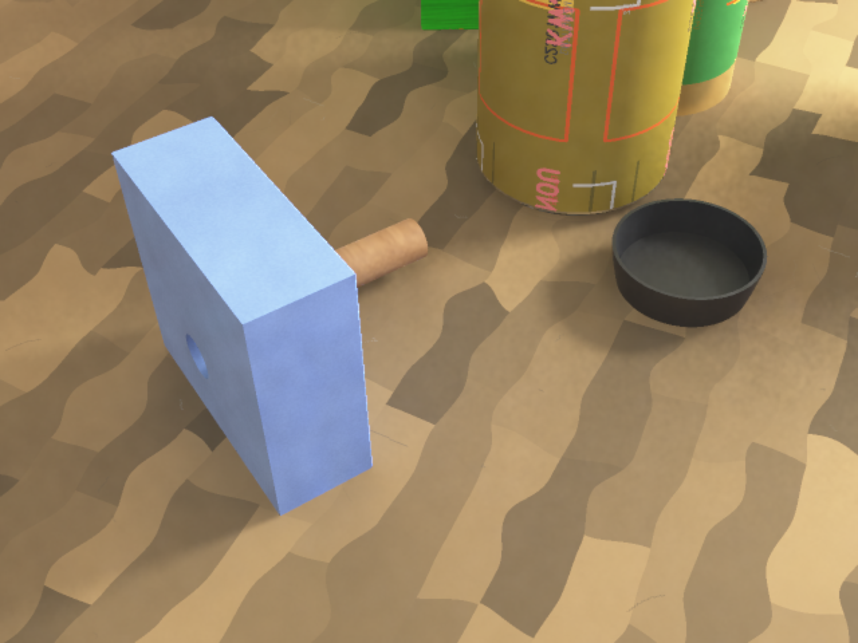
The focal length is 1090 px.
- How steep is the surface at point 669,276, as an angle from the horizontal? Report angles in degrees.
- 0 degrees
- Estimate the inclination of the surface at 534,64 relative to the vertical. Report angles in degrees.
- 0 degrees
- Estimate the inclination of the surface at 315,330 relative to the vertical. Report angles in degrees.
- 0 degrees
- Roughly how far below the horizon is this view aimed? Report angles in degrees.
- 45 degrees
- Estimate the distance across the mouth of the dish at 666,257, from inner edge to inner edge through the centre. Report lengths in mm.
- 49 mm
